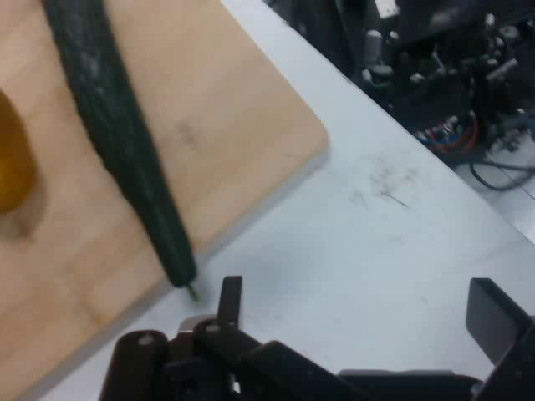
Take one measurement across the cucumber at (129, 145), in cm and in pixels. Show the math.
True size ≈ 3.3 cm
Endpoints: (98, 157), (151, 137)
Apparent size = √((151 − 98)² + (157 − 137)²) = 57 px
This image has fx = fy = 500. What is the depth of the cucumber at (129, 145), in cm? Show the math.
Distance = focal length × true size / apparent size = 500 × 3.3 / 57 = 28.9 cm
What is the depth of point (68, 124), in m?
0.330
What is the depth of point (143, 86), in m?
0.324
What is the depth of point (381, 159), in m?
0.313
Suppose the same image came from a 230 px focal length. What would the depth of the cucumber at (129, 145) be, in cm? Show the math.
Distance = focal length × true size / apparent size = 230 × 3.3 / 57 = 13.3 cm
